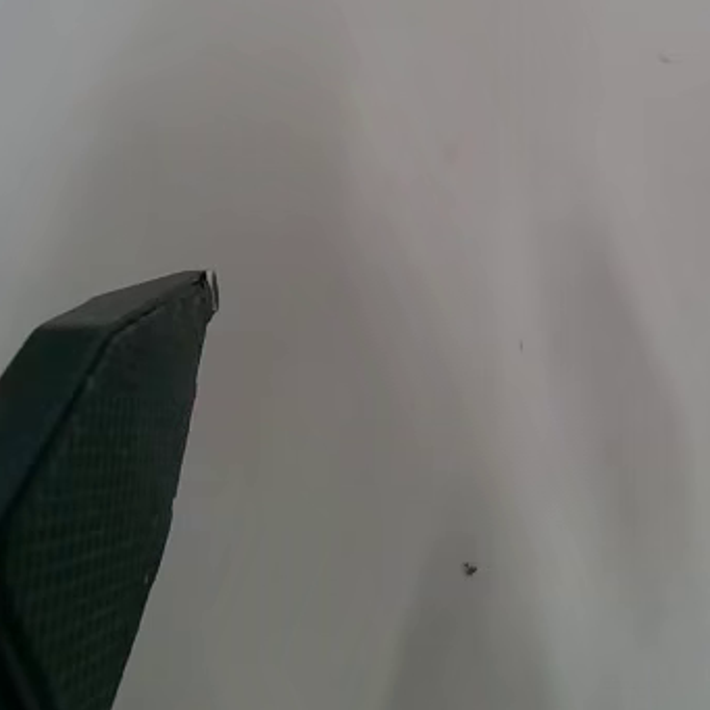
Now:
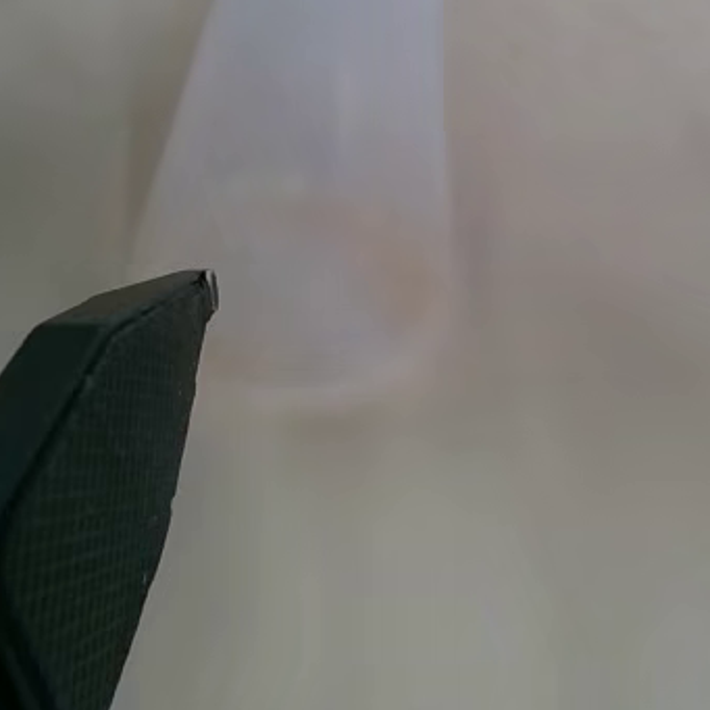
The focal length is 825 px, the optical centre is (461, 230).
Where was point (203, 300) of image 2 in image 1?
on the gripper
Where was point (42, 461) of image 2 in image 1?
on the gripper
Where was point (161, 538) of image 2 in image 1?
on the gripper
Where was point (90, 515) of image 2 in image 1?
on the gripper
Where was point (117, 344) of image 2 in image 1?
on the gripper
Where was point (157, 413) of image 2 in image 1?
on the gripper
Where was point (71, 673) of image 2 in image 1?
on the gripper
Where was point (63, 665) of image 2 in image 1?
on the gripper
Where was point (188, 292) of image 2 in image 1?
on the gripper
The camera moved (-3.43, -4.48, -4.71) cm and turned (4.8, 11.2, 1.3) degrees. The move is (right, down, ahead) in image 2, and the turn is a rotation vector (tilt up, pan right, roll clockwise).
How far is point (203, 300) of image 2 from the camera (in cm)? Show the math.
In image 1: it moves with the camera, so can't triangulate
Depth: about 10.1 cm
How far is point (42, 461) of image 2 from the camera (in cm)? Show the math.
In image 1: it moves with the camera, so can't triangulate
Depth: about 5.9 cm
